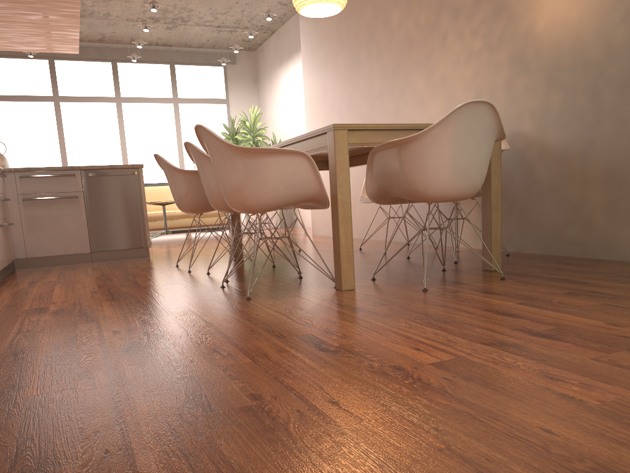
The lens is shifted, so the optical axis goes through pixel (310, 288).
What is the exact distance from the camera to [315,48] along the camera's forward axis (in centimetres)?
655

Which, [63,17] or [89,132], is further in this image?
[89,132]

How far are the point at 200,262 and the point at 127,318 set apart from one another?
2.26m

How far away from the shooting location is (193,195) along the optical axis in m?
3.89

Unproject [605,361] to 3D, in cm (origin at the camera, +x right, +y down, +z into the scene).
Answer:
(77, 19, 141)

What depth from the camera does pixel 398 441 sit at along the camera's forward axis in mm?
1026

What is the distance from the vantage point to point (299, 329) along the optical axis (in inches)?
77.4

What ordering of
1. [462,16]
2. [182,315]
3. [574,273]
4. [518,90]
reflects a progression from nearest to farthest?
[182,315]
[574,273]
[518,90]
[462,16]

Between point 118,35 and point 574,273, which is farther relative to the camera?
point 118,35

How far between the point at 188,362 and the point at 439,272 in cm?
191

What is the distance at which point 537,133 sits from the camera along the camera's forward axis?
364cm

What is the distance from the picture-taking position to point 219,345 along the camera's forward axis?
5.93ft

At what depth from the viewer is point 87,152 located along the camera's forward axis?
968 centimetres

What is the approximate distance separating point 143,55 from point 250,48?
2.01m

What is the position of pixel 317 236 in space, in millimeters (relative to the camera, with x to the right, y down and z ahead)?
(85, -659, 6823)

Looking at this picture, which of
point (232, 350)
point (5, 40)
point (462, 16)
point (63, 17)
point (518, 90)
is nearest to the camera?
point (232, 350)

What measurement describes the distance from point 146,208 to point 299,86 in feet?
15.1

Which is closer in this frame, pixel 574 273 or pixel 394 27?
pixel 574 273

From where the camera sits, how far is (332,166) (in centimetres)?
265

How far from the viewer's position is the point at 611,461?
91 cm

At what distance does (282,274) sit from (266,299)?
887 millimetres

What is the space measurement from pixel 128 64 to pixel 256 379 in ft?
32.4

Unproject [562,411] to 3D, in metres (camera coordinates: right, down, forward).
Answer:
(0.52, 0.25, 1.12)
